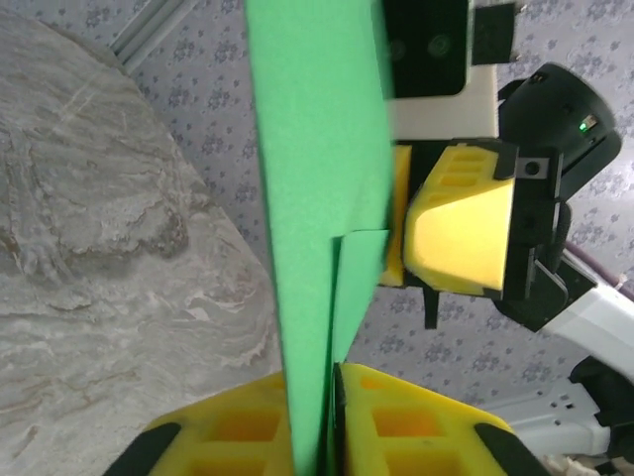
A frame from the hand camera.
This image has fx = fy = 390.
From the camera, how far is the point at (385,64) (cm)? Number only.
16.6

From the camera, how far is the point at (543,189) (cm)? Number only.
16.7

From the camera, how far is the point at (250,396) (cm)? Number only.
7.2

